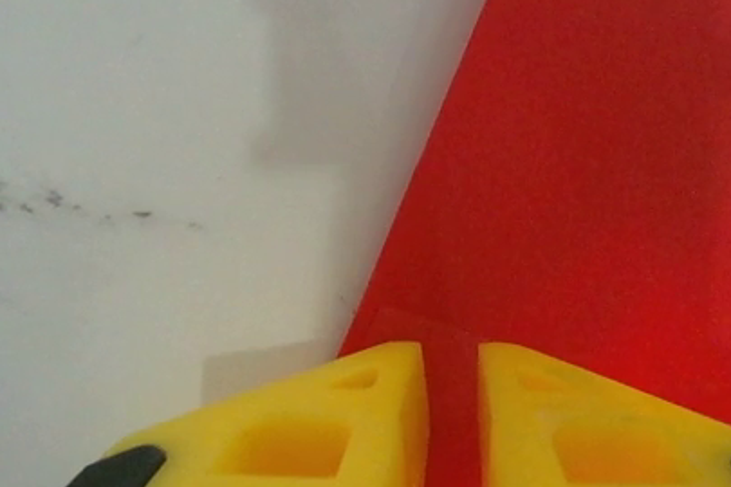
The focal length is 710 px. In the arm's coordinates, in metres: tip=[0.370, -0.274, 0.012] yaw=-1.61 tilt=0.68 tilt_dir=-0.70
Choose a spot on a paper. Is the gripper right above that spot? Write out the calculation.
Paper: at (715, 128)
Where the gripper would land: (448, 379)
Gap right in the image: about 0.044 m
Gap up in the image: about 0.035 m
Image right, in the arm's axes = (cos(yaw), sin(yaw)) = (cos(-1.61), sin(-1.61)) = (-0.039, -0.999)
Image up, in the arm's axes = (-sin(yaw), cos(yaw)) = (0.999, -0.039)
Move = gap right * image right + gap up * image up = 0.044 * (-0.039, -0.999) + 0.035 * (0.999, -0.039) = (0.033, -0.045) m
Goal = tip + move = (0.370, -0.274) + (0.033, -0.045) = (0.403, -0.319) m
Length of the move = sqrt(0.033^2 + (-0.045)^2) = 0.056 m
Lined up (within 0.02 m)? 0.056 >= 0.02, so no
